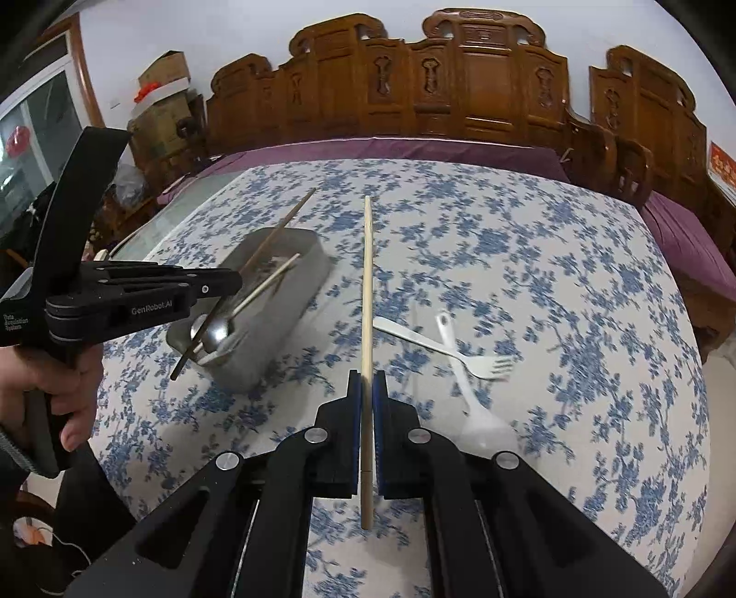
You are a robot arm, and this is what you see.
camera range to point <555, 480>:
6 in
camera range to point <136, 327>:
4 in
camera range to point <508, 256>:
13 in
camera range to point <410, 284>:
13 in
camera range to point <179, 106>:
49 in
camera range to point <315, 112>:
46 in
